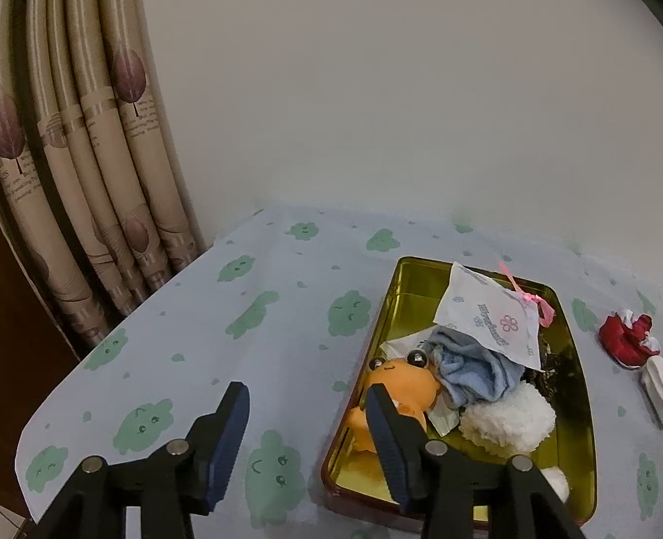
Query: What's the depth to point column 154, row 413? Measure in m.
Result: 0.200 m
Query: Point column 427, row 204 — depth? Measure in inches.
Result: 18.4 in
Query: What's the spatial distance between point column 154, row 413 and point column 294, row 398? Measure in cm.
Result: 12.3 cm
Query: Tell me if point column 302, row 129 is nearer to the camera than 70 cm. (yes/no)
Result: yes
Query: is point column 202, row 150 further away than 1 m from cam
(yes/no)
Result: no
